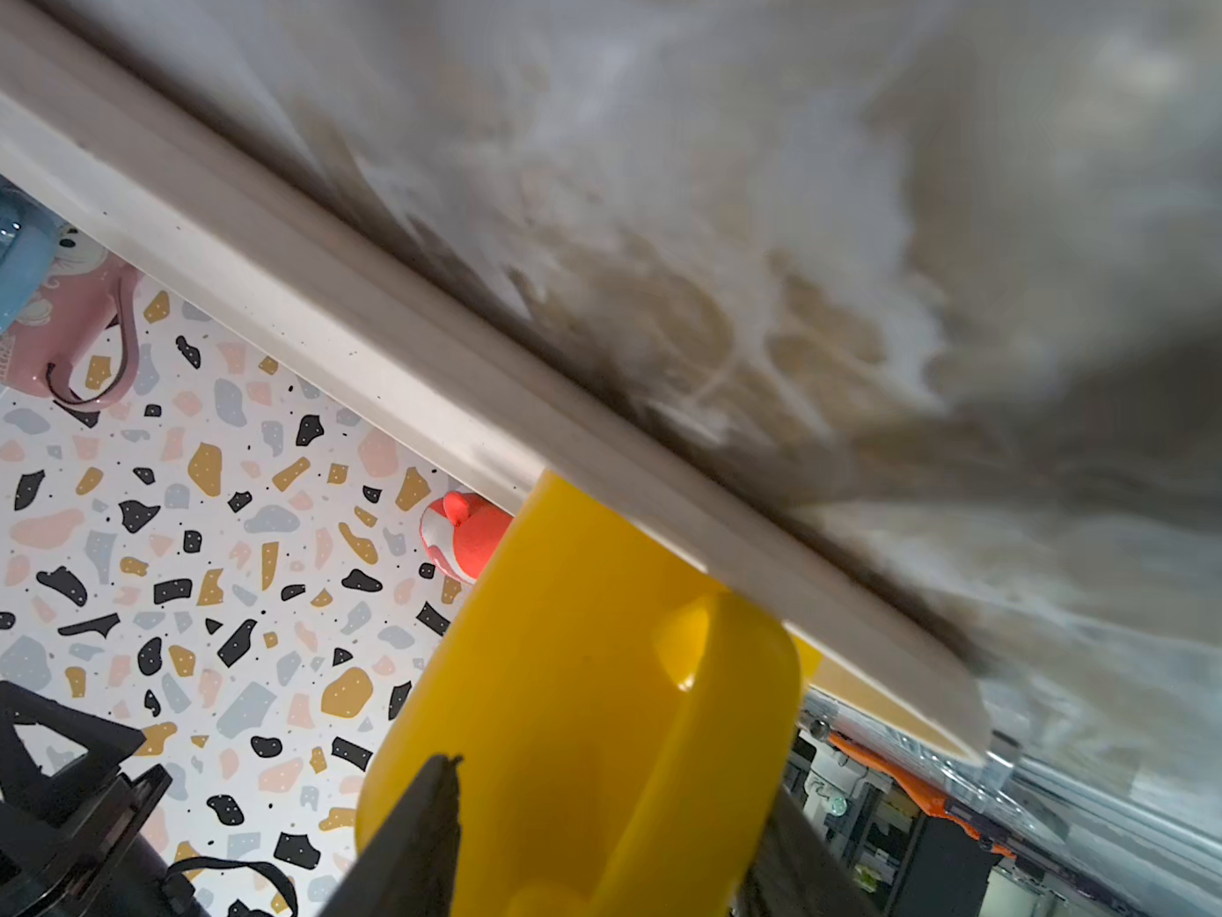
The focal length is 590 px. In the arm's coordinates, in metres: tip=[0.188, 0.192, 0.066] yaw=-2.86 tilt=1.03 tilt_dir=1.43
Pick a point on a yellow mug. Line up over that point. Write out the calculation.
Yellow mug: at (626, 856)
Spot straight below the gripper: (731, 529)
Gap right in the image ≈ 0.004 m
Gap up in the image ≈ 0.023 m, ignoring height (the point only appears below the landing spot because of the viewpoint)
Image right, in the arm's axes = (cos(yaw), sin(yaw)) = (cos(-2.86), sin(-2.86)) = (-0.961, -0.278)
Image up, in the arm's axes = (-sin(yaw), cos(yaw)) = (0.278, -0.961)
Move = gap right × image right + gap up × image up = 0.004 × (-0.961, -0.278) + 0.023 × (0.278, -0.961) = (0.003, -0.023) m
Target = tip + move = (0.188, 0.192) + (0.003, -0.023) = (0.191, 0.169) m
Distance to move = √(0.003² + (-0.023)²) = 0.023 m
Lined up before moving (within 0.02 m)? 0.023 ≥ 0.02, so no
